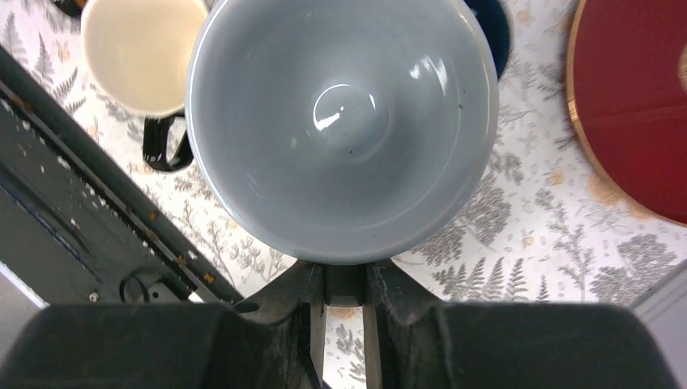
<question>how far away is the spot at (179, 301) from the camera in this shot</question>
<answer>about 14 in</answer>
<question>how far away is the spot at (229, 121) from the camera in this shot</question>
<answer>about 4 in</answer>
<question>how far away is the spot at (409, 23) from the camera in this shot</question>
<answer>about 4 in</answer>
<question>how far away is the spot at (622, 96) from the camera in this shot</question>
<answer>about 13 in</answer>
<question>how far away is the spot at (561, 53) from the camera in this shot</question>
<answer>about 13 in</answer>
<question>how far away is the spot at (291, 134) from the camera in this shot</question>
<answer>about 5 in</answer>
